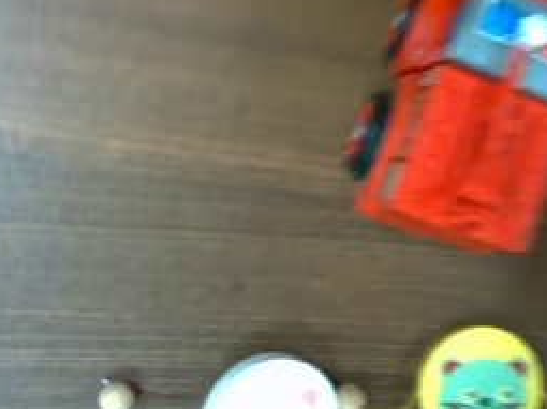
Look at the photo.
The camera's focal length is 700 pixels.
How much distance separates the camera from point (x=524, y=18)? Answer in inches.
7.8 inches
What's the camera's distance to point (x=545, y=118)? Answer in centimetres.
20.0 centimetres
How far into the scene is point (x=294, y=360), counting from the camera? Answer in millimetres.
249 millimetres
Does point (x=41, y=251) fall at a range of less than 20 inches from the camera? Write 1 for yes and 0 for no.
1
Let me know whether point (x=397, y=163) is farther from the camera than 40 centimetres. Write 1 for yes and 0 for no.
0
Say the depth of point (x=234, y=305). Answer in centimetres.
26.3 centimetres
